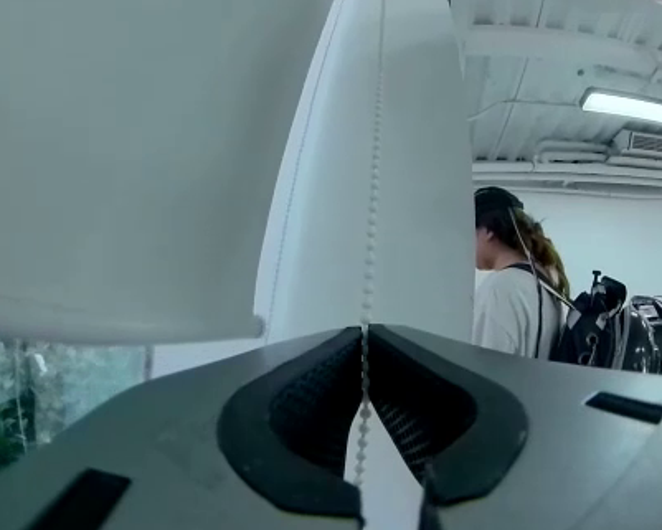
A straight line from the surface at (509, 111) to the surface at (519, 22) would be 35 inches long.
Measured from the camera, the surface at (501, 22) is 34 inches away.
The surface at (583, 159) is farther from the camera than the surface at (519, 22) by 32 inches.
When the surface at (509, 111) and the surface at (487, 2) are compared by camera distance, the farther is the surface at (509, 111).
